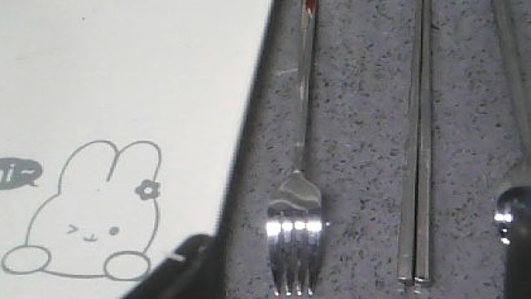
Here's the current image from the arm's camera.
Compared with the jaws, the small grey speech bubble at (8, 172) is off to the left.
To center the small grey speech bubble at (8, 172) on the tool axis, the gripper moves 17.5 centimetres to the left and 6.9 centimetres down.
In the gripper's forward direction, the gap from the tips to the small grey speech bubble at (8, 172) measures 17.8 centimetres.
